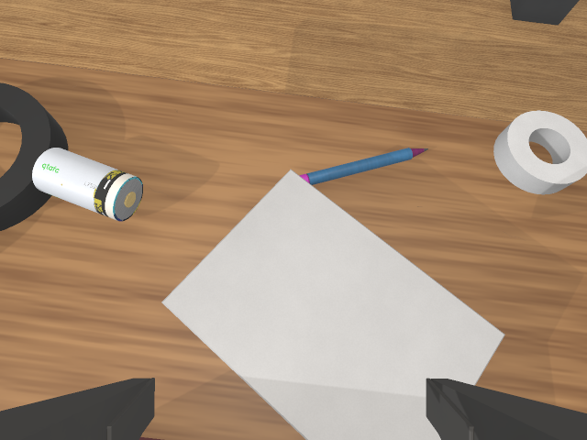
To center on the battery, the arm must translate left.
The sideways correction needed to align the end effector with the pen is 0.05 m right.
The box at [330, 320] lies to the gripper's right.
